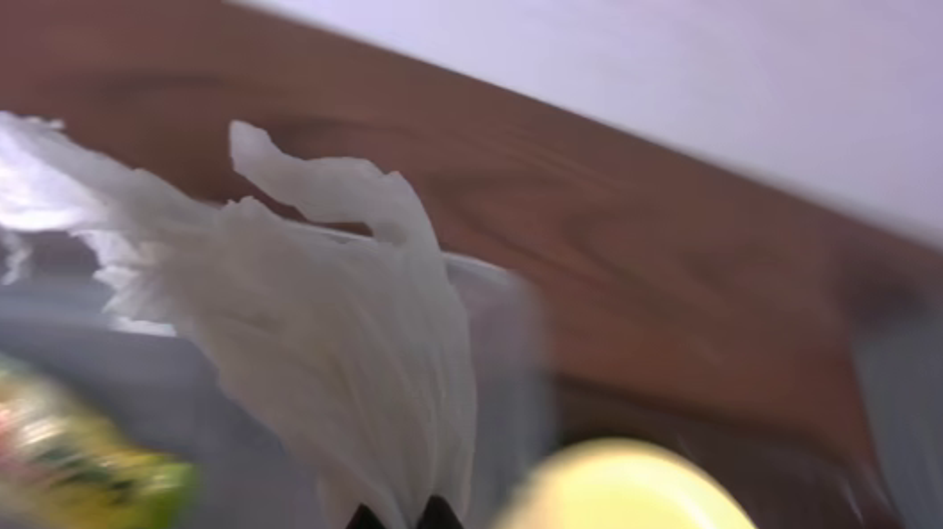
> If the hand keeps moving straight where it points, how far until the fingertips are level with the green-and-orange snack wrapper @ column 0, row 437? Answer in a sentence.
The remaining forward travel before the fingers are even with the green-and-orange snack wrapper @ column 0, row 437 is 10 centimetres.
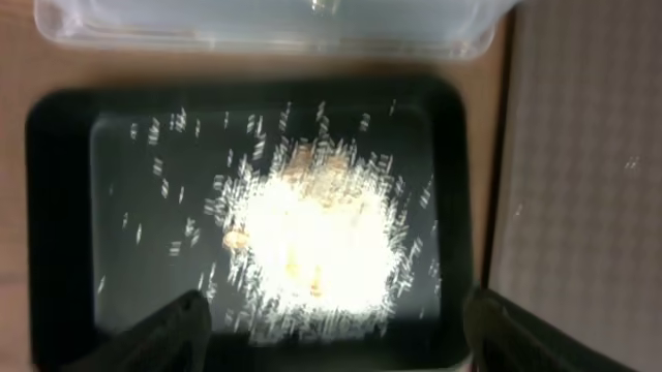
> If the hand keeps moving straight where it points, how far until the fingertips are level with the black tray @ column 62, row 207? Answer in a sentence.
The remaining forward travel before the fingers are even with the black tray @ column 62, row 207 is 12 centimetres.
